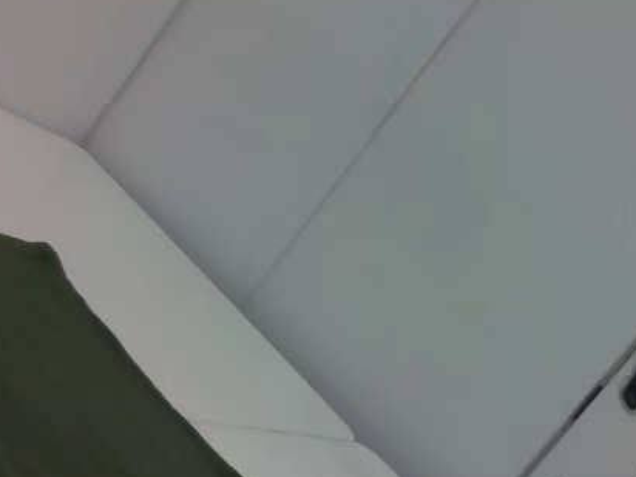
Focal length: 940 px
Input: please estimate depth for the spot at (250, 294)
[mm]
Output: The depth is 1094 mm.
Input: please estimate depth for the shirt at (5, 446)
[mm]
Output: The depth is 503 mm.
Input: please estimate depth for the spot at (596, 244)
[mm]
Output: The depth is 918 mm.
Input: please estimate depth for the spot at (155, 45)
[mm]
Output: The depth is 1218 mm.
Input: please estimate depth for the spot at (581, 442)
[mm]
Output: The depth is 882 mm.
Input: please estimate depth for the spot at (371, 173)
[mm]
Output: The depth is 1053 mm.
